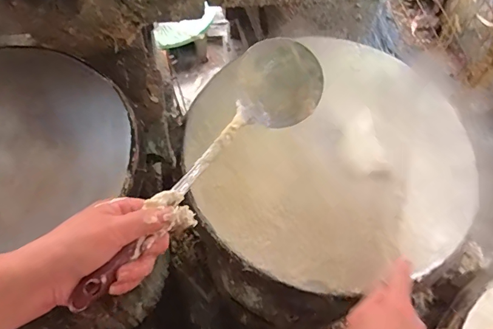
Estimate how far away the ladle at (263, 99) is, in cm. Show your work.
Edges: (68, 303), (315, 56)
Physical size ≈ 34.0 cm
Size in pixels = √((315 - 68)² + (303 - 56)²) = 349 px
Focal length ≈ 430 px
Distance = focal length · physical size / size in pixels = 430 · 34.0 / 349 = 41.9 cm
